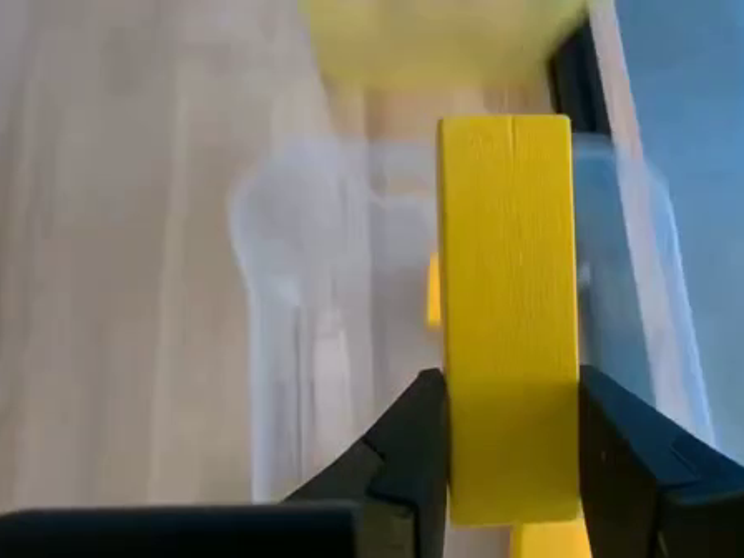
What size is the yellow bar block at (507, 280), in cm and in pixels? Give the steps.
Physical size ≈ 7.1 cm
Edges: (502, 117), (516, 522)
Apparent size = sqrt((516 - 502)^2 + (522 - 117)^2) = 405 px
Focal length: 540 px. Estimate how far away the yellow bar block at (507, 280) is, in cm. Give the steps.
Depth = focal length * physical size / apparent size = 540 * 7.1 / 405 = 9.5 cm
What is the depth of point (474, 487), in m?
0.092
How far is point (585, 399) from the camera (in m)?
0.090
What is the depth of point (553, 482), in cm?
9.1
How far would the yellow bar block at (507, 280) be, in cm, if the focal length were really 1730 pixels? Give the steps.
Depth = focal length * physical size / apparent size = 1730 * 7.1 / 405 = 30.3 cm
